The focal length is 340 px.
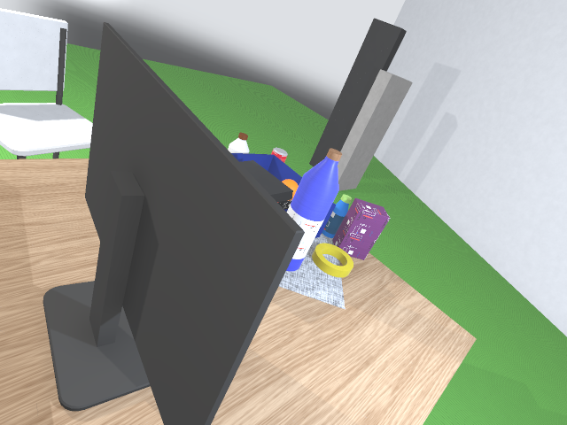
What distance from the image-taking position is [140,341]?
1.439ft

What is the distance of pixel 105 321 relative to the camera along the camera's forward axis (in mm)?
491

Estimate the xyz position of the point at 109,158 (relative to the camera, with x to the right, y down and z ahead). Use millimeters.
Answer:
(-263, -81, 520)

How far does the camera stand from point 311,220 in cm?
77.9

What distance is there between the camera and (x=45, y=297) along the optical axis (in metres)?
0.549

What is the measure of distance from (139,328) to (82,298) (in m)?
0.198

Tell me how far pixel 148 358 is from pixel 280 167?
79.5 cm

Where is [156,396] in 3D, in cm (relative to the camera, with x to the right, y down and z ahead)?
(-14.8, 21.4, 40.1)

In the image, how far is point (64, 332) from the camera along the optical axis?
0.512 m

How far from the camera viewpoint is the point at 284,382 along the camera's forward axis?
1.931 ft

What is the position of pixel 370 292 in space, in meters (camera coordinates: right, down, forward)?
(0.229, 0.211, 0.905)

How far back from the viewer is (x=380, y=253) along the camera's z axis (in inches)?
104.60

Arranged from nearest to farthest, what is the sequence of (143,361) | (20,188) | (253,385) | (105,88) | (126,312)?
1. (143,361)
2. (126,312)
3. (105,88)
4. (253,385)
5. (20,188)

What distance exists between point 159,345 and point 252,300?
0.203 m

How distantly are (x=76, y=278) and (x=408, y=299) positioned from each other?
2.604 feet

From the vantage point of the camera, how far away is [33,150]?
1.334 m

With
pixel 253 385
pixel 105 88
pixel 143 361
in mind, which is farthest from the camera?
pixel 253 385

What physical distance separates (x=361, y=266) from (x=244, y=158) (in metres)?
0.483

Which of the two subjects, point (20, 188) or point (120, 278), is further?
point (20, 188)

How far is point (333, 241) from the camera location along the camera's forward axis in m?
1.051

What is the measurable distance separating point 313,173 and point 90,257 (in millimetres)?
476

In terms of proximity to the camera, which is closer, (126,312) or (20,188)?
(126,312)
